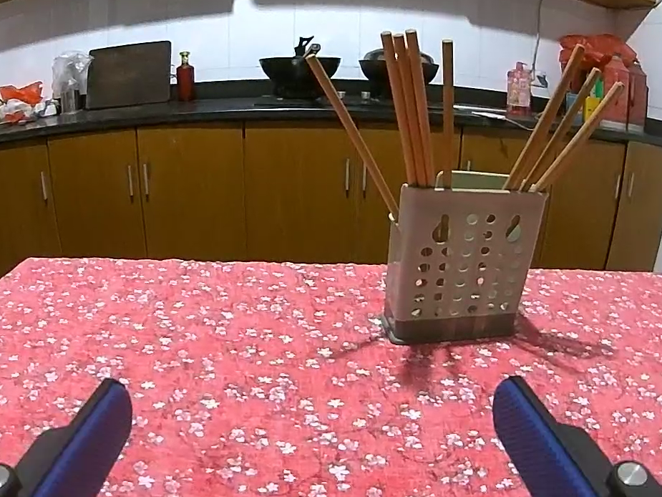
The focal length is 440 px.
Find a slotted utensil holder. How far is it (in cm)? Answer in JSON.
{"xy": [460, 251], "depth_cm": 35.9}
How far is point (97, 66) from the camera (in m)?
1.755
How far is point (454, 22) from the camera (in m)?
1.819
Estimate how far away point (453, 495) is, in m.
0.231
